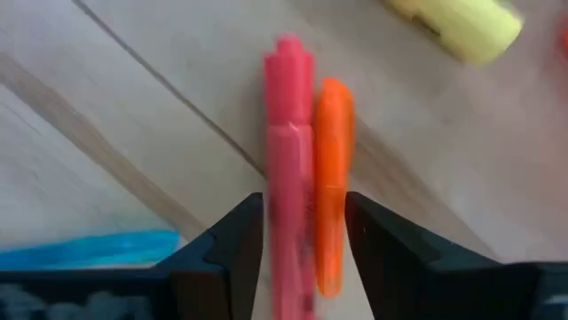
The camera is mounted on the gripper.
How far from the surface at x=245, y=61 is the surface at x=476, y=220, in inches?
4.4 in
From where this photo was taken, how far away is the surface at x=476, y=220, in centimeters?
11.8 cm
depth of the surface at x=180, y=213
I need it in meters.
0.120 m
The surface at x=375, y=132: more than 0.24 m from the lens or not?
no
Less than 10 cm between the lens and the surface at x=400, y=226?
yes
